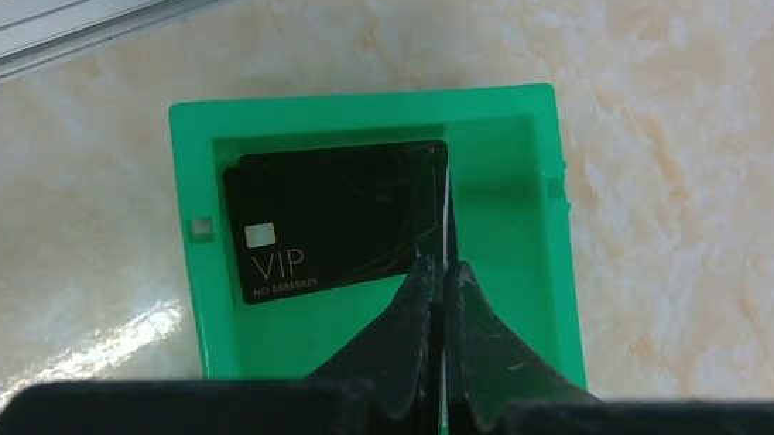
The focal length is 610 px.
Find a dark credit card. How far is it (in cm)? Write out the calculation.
Pixel: (334, 208)
Endpoints: (332, 149), (353, 283)
Size in the image = sqrt((353 - 332)**2 + (283 - 149)**2) = 136 px
True size ~ 5.5 cm
Depth = focal length * true size / size in the image = 610 * 5.5 / 136 = 24.7 cm
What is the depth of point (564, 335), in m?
0.201
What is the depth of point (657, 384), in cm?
31.4
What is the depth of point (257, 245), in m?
0.234
